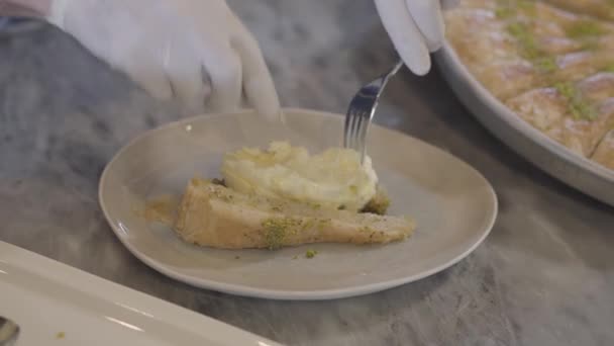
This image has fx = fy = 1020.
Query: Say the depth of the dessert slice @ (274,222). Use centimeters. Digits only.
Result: 61.1
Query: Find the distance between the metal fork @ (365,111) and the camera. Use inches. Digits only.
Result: 27.2
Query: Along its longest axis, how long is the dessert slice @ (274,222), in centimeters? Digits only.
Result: 14.1
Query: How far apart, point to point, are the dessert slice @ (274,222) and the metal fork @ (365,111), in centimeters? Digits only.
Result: 12.2
